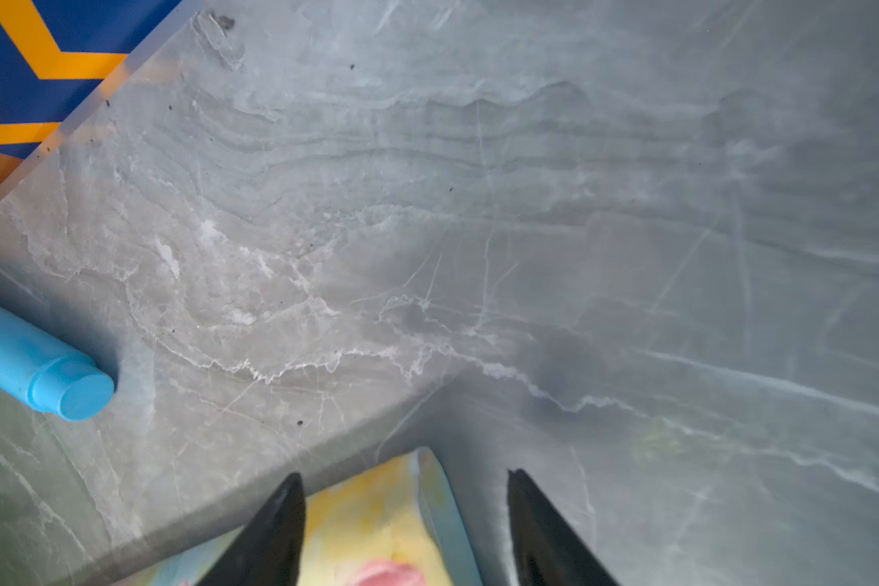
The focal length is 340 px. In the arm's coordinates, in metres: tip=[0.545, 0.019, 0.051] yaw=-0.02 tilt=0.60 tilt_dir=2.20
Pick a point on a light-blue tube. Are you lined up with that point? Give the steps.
Light-blue tube: at (37, 368)
Where the gripper would land if it went straight down: (437, 442)
Gap right in the image ~ -0.203 m
Gap up in the image ~ 0.015 m
Image right, in the arm's axes = (cos(yaw), sin(yaw)) = (cos(-0.02), sin(-0.02)) = (1.000, -0.020)
Image up, in the arm's axes = (-sin(yaw), cos(yaw)) = (0.020, 1.000)
Move = gap right * image right + gap up * image up = -0.203 * (1.000, -0.020) + 0.015 * (0.020, 1.000) = (-0.203, 0.019) m
Target = tip + move = (0.545, 0.019) + (-0.203, 0.019) = (0.342, 0.038) m
Length of the move = sqrt((-0.203)**2 + 0.019**2) = 0.204 m
Lined up (within 0.02 m)? 0.204 >= 0.02, so no
